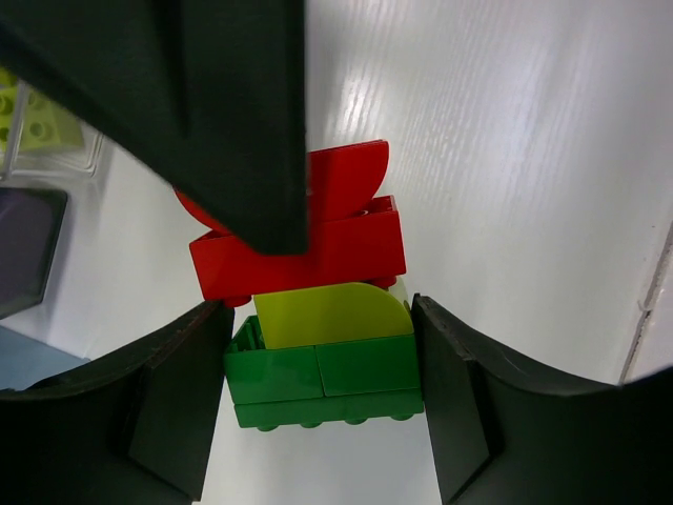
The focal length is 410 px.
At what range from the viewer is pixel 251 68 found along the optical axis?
0.228 ft

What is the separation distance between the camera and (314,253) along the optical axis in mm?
118

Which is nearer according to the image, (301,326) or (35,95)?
(301,326)

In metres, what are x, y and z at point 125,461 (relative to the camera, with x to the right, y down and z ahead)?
(-0.039, 0.038, 0.074)

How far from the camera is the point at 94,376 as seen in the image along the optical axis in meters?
0.078

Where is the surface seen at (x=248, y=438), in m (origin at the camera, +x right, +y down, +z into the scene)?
(-0.056, 0.113, 0.251)

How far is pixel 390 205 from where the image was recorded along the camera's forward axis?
127mm

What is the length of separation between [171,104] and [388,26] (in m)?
0.181

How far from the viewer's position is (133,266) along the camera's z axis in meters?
0.240

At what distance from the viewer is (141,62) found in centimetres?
6.6

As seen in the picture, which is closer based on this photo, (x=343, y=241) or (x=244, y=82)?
(x=244, y=82)

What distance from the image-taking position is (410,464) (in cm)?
24.8

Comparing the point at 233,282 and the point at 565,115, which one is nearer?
the point at 233,282

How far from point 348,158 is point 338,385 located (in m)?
0.069

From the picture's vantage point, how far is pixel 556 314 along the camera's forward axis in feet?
0.761

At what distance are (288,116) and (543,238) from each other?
0.640ft

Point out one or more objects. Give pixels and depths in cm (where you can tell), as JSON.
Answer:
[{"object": "red brick", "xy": [315, 253]}, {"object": "green brick", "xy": [326, 385], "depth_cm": 12.8}]

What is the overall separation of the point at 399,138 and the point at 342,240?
0.126 m
